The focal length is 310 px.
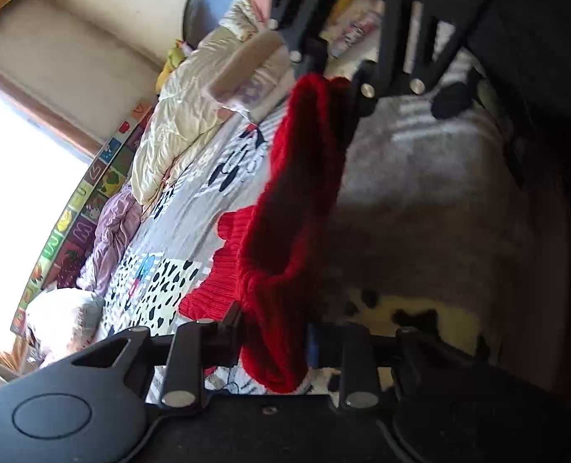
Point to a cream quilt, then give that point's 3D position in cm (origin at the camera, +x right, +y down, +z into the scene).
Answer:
(182,123), at (-37.0, -39.5, 103.4)

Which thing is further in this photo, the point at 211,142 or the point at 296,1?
the point at 211,142

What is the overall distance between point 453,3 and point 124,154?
1.967 m

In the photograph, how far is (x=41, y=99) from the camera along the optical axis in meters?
1.364

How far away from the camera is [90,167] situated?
5.114ft

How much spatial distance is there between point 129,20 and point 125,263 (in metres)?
1.599

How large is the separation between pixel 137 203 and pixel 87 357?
1.462 m

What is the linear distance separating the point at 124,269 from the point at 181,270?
655mm

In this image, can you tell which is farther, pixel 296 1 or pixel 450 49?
pixel 296 1

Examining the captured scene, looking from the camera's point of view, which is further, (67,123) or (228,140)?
(67,123)

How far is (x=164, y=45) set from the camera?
164.9 centimetres

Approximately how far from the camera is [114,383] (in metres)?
0.058

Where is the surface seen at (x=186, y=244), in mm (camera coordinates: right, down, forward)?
(-204, 27, 615)

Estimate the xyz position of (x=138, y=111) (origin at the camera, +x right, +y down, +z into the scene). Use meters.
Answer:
(-0.943, -0.787, 1.743)

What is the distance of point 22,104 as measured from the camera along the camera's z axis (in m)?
1.283

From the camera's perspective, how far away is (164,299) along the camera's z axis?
0.539m

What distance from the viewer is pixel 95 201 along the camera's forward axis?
5.206 feet

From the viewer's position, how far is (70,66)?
146.3 cm
